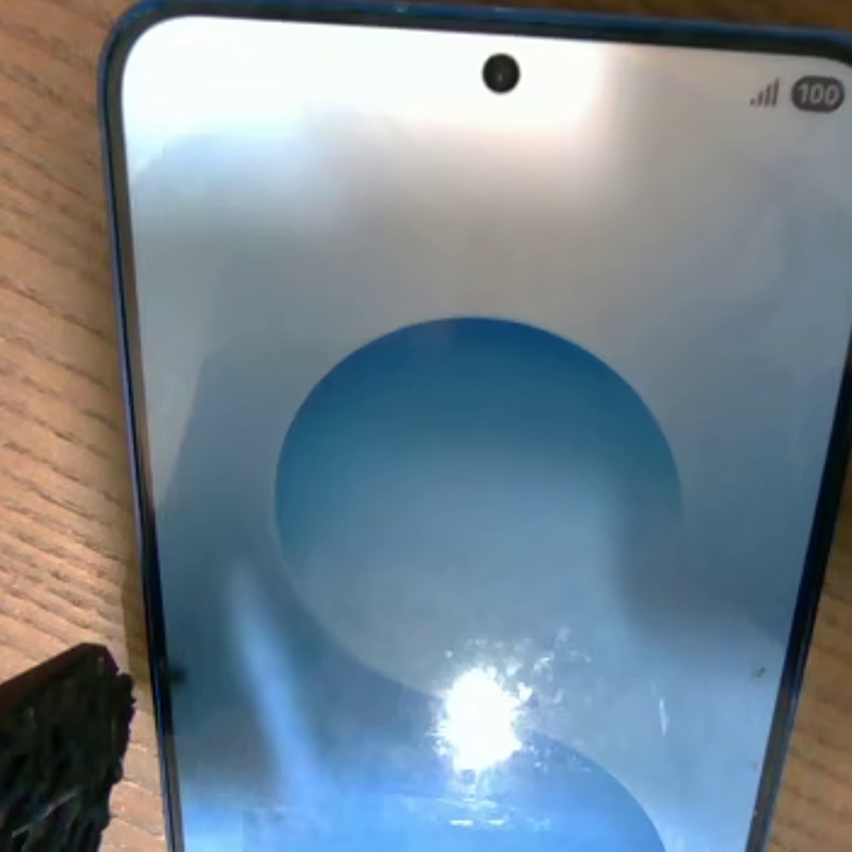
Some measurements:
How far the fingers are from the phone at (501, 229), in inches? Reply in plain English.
The Euclidean distance from the gripper fingertips to the phone at (501, 229) is 2.2in.
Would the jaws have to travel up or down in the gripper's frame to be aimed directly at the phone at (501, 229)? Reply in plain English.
In the gripper frame, pointing straight at the phone at (501, 229) requires the gripper to move up.
